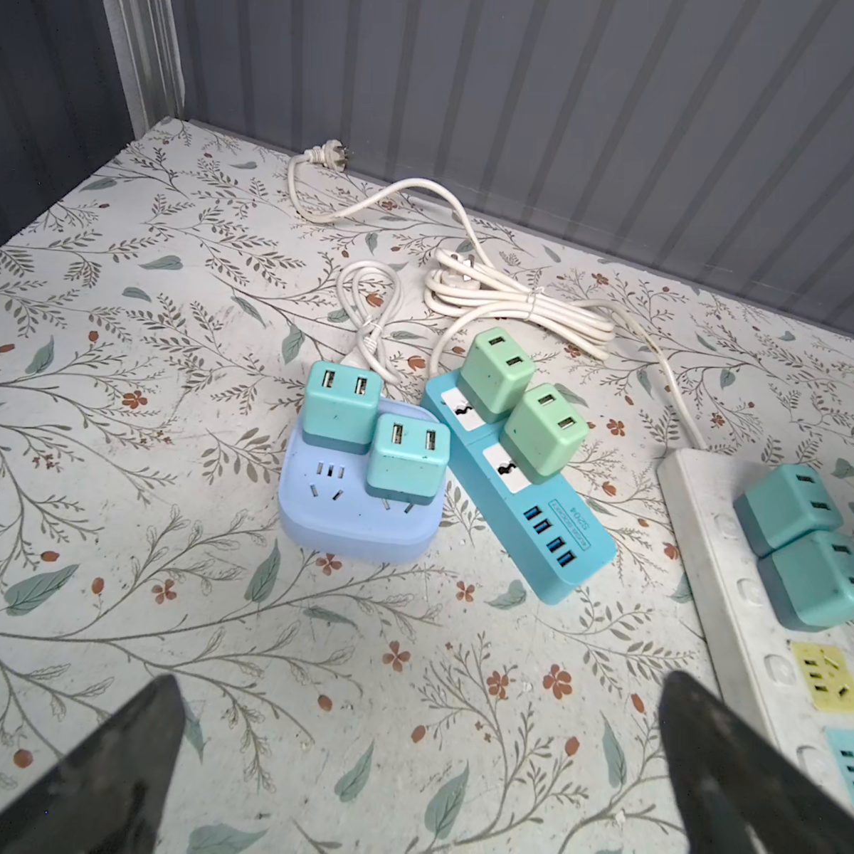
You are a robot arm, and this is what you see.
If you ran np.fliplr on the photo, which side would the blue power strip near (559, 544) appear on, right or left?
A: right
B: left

B

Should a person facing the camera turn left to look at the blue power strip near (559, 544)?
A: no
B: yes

B

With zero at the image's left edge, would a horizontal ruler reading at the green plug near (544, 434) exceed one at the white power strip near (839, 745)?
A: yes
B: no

B

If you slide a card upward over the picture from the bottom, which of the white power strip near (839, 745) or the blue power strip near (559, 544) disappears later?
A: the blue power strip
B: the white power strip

A

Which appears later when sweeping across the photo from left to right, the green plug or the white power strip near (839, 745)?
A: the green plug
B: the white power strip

B

